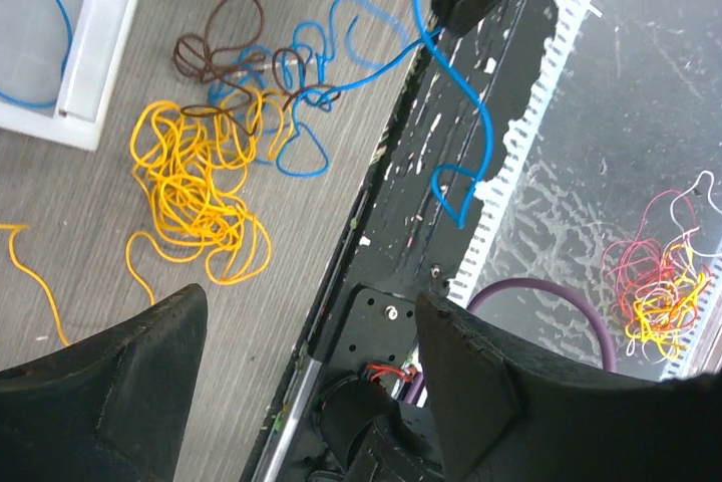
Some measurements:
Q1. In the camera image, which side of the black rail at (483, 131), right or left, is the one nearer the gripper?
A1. Left.

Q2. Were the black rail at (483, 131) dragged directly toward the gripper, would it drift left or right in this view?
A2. Left.

